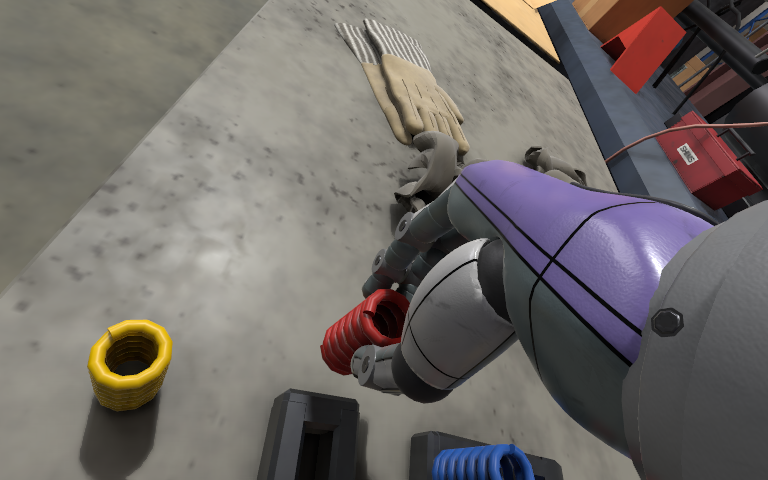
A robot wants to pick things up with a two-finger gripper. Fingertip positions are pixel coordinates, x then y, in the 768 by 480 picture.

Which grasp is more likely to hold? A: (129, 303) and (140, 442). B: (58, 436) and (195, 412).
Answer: A

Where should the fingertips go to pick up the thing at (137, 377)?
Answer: [[61, 381], [191, 357]]

